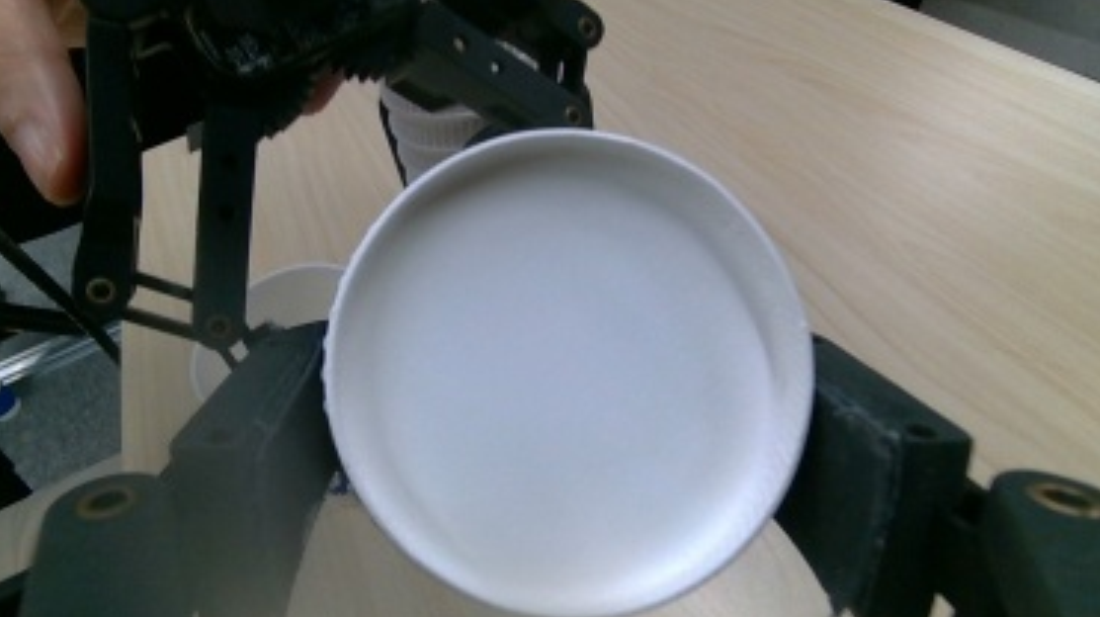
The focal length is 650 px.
Prompt: For my lab report, what is the width of the paper cup near (570,354) (m)? Round it. Digits only.
Response: 0.06

